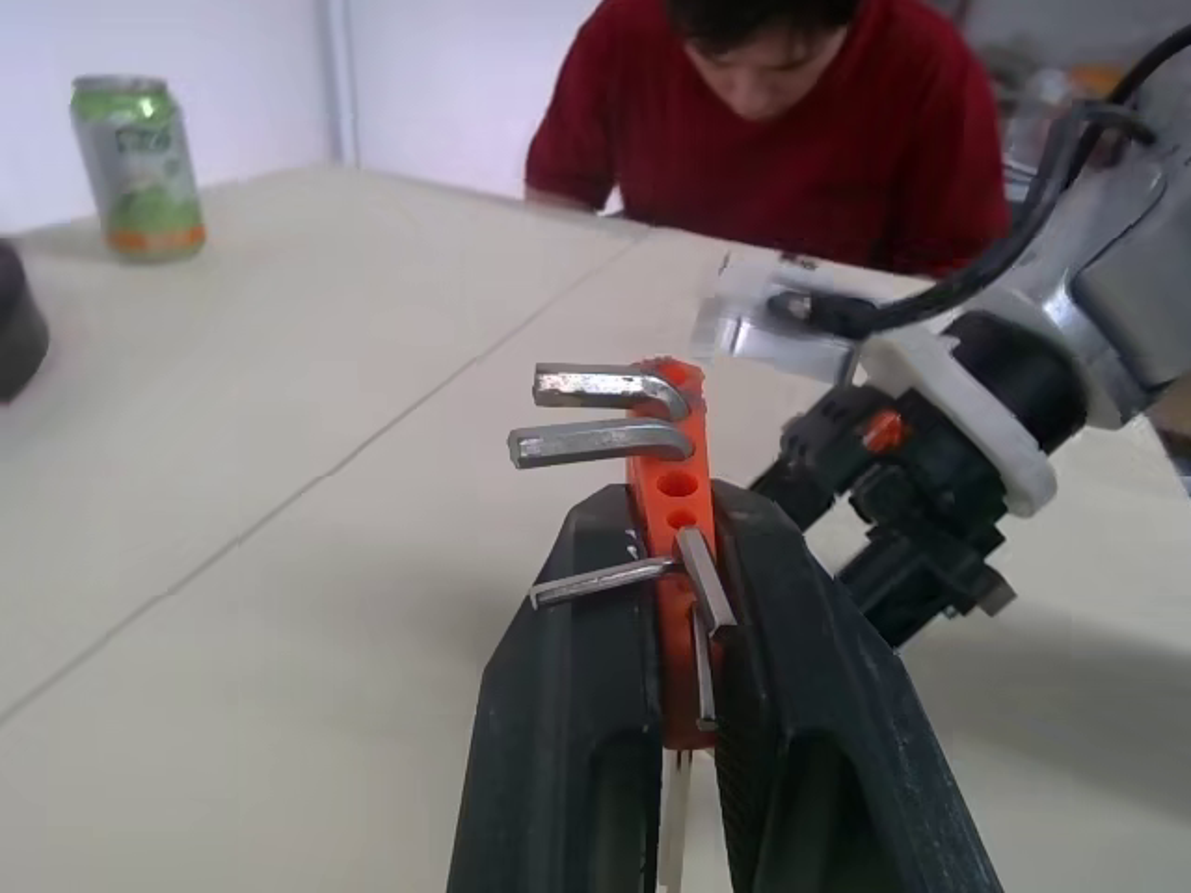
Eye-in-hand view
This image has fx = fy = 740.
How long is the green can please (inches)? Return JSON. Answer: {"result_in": 4}
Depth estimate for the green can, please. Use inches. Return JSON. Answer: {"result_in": 18}
